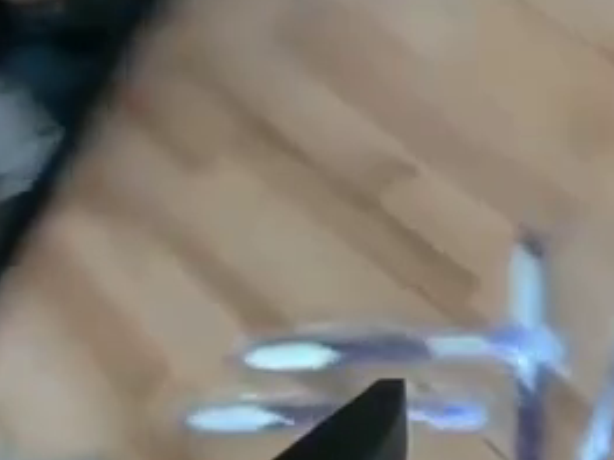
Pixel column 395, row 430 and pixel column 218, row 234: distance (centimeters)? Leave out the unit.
36.2
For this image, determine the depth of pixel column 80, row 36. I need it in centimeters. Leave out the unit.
49.7
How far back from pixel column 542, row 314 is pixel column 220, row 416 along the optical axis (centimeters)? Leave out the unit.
8.7
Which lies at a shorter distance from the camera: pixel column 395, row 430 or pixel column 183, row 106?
pixel column 395, row 430
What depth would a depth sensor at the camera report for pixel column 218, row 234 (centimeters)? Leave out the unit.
44.8
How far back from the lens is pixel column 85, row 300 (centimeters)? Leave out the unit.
49.6
